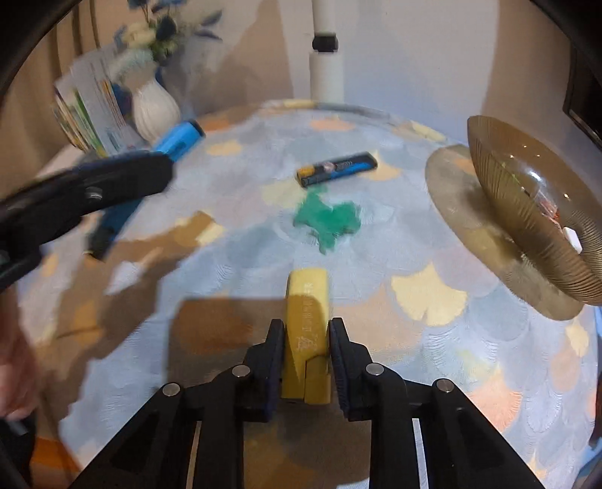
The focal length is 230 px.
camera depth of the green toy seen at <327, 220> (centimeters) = 17.3
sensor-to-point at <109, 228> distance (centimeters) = 7.1
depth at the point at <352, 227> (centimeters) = 17.8
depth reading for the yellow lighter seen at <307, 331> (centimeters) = 11.3
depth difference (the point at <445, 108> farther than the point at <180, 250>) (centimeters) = 8.1
